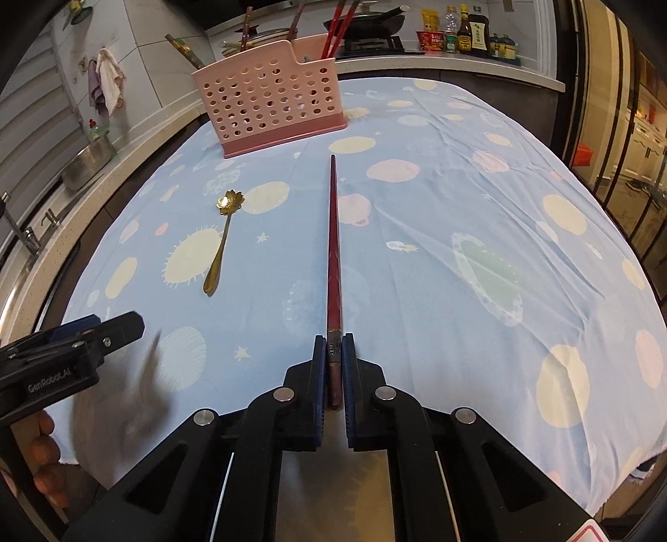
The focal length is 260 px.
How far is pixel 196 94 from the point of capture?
770mm

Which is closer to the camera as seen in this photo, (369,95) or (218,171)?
(218,171)

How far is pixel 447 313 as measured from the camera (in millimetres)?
128

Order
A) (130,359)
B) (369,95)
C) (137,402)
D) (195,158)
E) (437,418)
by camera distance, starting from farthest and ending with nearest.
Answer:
(369,95) → (195,158) → (130,359) → (137,402) → (437,418)

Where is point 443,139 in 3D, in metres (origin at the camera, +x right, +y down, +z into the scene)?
(0.124, -0.162, 0.248)

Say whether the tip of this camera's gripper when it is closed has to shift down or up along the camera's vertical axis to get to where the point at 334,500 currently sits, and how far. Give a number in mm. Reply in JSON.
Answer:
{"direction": "down", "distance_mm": 59}

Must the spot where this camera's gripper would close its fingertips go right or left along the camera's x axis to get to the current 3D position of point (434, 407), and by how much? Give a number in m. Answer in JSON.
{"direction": "right", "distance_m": 0.043}

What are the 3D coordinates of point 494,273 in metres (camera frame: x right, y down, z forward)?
(0.096, -0.004, 0.136)

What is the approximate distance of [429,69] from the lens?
0.545 m

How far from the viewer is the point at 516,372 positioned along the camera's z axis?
0.325 ft

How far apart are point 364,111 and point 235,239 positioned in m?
0.307

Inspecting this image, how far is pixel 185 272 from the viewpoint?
0.612 feet

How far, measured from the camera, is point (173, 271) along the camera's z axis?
7.52 inches

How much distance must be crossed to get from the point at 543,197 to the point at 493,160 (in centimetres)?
7.0

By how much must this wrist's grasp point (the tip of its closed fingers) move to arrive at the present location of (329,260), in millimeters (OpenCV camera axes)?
(-4, -49, 30)

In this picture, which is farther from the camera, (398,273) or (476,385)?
(398,273)

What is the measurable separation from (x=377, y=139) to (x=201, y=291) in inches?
9.67

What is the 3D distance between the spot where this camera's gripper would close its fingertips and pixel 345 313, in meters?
0.022

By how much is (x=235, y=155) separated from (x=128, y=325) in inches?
11.11

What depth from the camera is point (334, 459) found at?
9.4cm

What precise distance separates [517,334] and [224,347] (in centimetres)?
16.5

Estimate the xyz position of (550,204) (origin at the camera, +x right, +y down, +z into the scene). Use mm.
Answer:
(194, -68, 165)

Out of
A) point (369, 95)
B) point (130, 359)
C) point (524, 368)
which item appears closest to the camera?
point (524, 368)

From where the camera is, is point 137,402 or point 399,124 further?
point 399,124

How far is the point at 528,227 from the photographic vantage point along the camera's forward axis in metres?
0.153

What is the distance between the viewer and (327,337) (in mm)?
127

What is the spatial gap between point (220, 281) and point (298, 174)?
0.134 m
